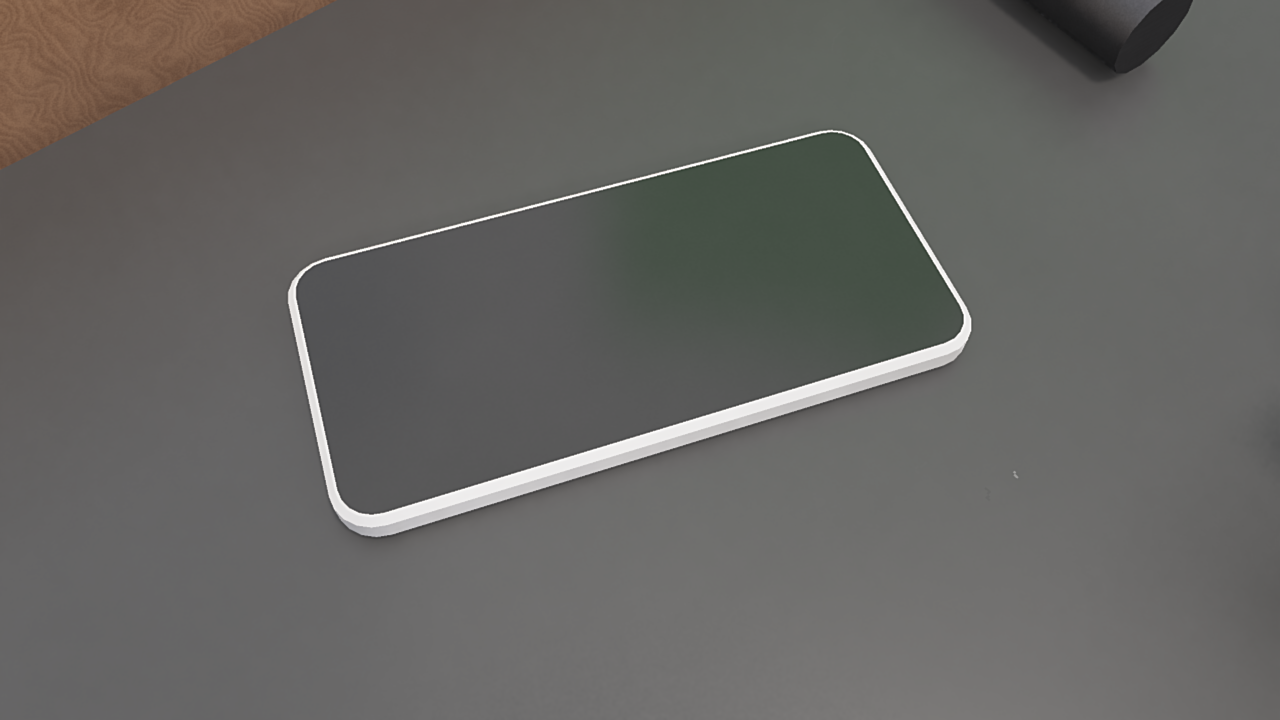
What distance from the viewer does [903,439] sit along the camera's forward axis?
23.5 centimetres

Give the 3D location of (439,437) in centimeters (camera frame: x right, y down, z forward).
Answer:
(-4.2, 1.6, 22.5)

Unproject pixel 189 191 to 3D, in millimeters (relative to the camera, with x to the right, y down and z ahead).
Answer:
(-114, -43, 271)

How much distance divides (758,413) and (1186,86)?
163 mm

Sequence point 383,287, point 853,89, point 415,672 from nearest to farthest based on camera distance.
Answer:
1. point 415,672
2. point 383,287
3. point 853,89

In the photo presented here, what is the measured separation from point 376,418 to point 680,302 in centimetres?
7.2

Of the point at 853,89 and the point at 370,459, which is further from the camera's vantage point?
the point at 853,89

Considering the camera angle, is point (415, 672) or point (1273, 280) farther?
point (1273, 280)

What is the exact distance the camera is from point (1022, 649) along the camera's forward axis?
0.692 feet

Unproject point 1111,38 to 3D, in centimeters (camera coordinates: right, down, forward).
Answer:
(12.4, -8.5, 28.2)

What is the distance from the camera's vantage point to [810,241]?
0.25m

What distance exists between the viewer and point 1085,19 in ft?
0.94

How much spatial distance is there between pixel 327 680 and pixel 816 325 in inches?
4.99

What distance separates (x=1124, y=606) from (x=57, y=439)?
22.8cm

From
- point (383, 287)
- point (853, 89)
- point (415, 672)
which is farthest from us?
point (853, 89)

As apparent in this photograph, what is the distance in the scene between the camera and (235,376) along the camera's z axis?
0.24 metres

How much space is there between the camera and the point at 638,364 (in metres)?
0.23

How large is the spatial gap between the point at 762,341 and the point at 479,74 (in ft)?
0.38

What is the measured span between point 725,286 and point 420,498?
0.274ft

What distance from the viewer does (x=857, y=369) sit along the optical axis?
23.5 centimetres

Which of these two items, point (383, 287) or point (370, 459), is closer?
point (370, 459)

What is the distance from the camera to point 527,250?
251 mm

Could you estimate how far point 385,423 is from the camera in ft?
0.74
